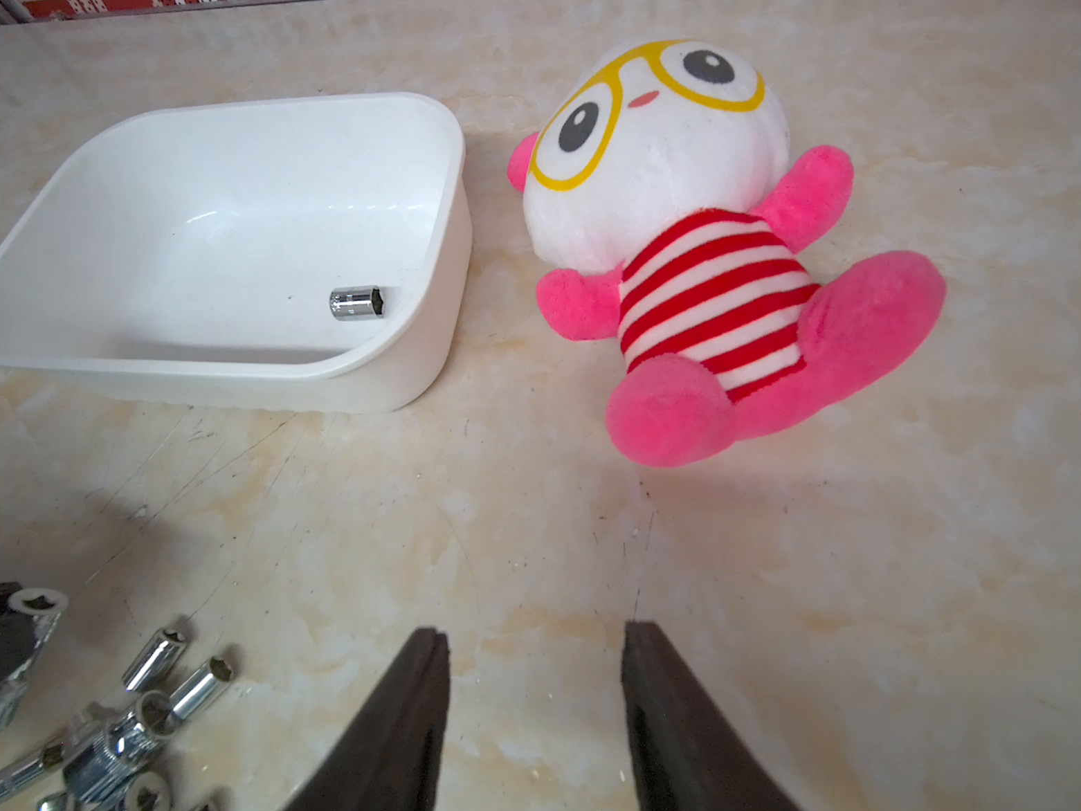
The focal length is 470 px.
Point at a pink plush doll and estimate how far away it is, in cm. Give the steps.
Location: (674, 218)
Edge pixels: (612, 59), (808, 416)
Size in the image = √((808 - 612)² + (416 - 59)²) = 407 px
Physical size ≈ 16.6 cm
Depth = focal length × physical size / size in the image = 470 × 16.6 / 407 = 19.2 cm
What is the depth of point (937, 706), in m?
0.167
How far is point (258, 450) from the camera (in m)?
0.251
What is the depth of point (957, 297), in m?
0.232
